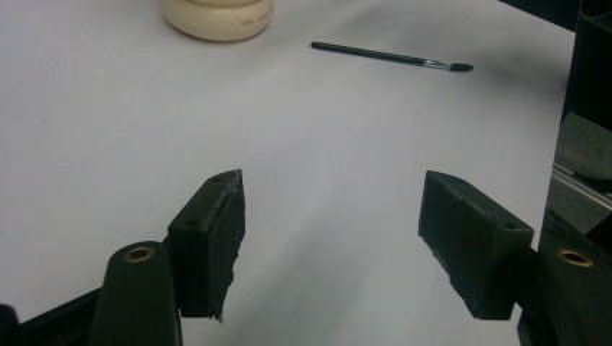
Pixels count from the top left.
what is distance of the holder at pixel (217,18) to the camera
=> 25.5 centimeters
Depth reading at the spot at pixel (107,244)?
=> 16.2 centimeters
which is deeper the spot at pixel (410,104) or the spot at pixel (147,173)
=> the spot at pixel (410,104)
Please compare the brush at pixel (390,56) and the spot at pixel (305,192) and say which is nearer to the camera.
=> the spot at pixel (305,192)
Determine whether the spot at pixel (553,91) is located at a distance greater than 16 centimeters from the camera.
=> yep
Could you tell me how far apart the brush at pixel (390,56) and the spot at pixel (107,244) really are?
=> 28.2 centimeters
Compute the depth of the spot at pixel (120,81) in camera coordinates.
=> 23.2 centimeters
